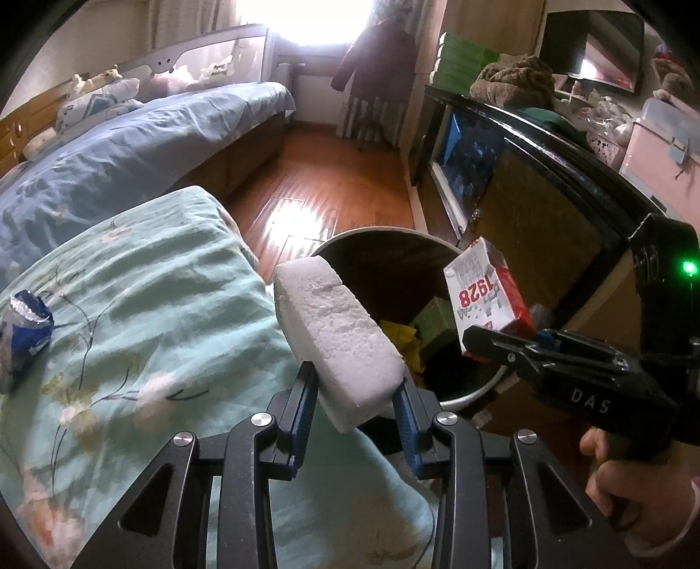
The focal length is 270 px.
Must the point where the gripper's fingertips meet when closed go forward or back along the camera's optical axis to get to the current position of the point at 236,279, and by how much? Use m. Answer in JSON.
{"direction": "forward", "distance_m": 0.058}

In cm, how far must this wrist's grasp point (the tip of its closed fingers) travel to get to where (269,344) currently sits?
5.9

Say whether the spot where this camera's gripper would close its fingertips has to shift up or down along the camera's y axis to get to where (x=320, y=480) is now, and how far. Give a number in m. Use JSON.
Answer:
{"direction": "down", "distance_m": 0.055}

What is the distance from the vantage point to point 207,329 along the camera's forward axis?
15.7 centimetres

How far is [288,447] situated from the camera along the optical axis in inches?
2.81

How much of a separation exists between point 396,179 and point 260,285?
153.7 cm

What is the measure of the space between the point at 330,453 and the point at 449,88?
4.819 feet

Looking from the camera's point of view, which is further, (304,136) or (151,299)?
(304,136)

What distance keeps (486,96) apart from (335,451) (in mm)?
1073

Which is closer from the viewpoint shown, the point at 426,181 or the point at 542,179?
the point at 542,179

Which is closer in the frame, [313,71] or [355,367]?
[355,367]

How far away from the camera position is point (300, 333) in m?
0.112

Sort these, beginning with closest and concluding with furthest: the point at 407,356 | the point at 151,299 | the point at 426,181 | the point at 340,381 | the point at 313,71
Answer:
the point at 340,381 < the point at 151,299 < the point at 407,356 < the point at 426,181 < the point at 313,71

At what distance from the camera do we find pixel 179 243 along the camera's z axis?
0.200 m

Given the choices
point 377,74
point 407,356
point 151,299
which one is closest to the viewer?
point 151,299

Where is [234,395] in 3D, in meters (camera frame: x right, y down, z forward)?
(-0.066, 0.052, 0.135)

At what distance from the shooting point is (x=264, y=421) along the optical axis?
0.076 m

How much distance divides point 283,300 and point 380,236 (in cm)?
19.0

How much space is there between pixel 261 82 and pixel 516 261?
1593 mm

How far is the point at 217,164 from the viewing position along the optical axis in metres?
0.827

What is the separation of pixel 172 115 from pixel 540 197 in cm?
91.9

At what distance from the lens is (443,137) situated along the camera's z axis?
0.883m

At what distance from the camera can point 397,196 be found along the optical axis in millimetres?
1355

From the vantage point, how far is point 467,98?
57.0 centimetres

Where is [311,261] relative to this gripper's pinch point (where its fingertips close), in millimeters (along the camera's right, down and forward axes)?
(-21, -54, 0)

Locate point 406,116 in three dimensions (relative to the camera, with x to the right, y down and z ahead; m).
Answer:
(0.380, -1.350, 1.622)

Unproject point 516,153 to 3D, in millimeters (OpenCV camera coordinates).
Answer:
(293, -267, 372)
